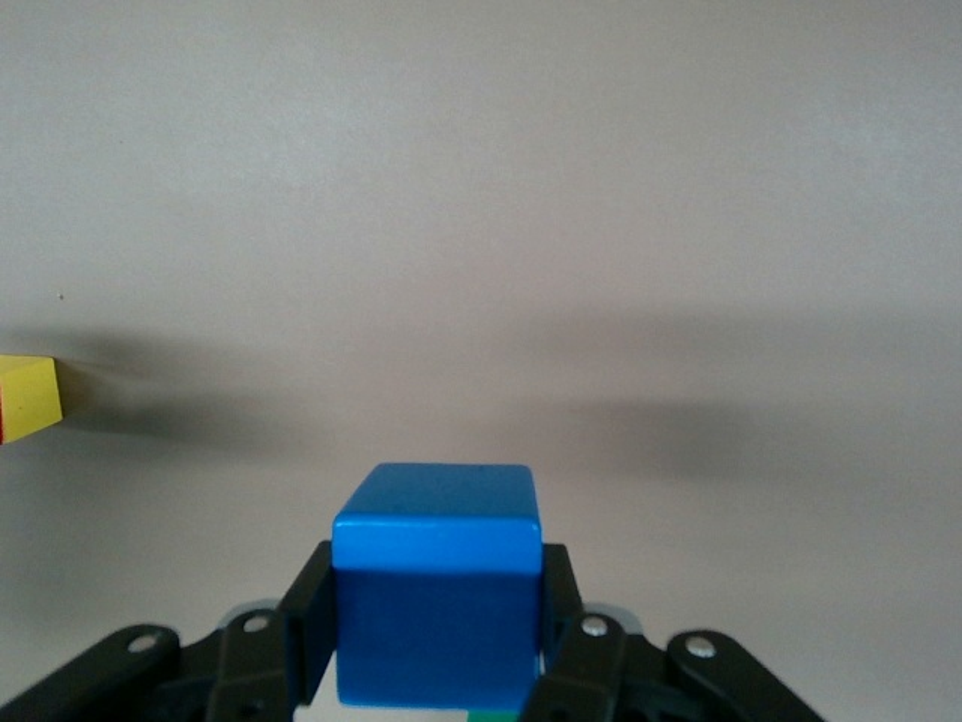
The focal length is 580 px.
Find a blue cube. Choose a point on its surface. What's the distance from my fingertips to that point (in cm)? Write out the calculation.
Where the fingertips would meet: at (446, 575), depth: about 16.4 cm
Blue cube: at (435, 600), depth: about 13.7 cm
Forward = object depth - fingertip depth = 13.7 - 16.4 = -2.7 cm
Right of the fingertips: about -0.1 cm
Down from the fingertips: about -0.4 cm
Straight-line distance = sqrt(forward^2 + right^2 + down^2) = sqrt((-2.7)^2 + (-0.1)^2 + (-0.4)^2) = 2.7 cm
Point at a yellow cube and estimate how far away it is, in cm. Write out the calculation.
Location: (26, 394)
Edge pixels: (31, 357), (31, 433)
Size in pixels = 433 - 357 = 76 px
Real size: about 5.5 cm
Distance = focal length * real size / size in pixels = 580 * 5.5 / 76 = 42.0 cm
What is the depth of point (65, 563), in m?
0.47
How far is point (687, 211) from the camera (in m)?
0.38
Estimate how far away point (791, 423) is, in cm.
40.7
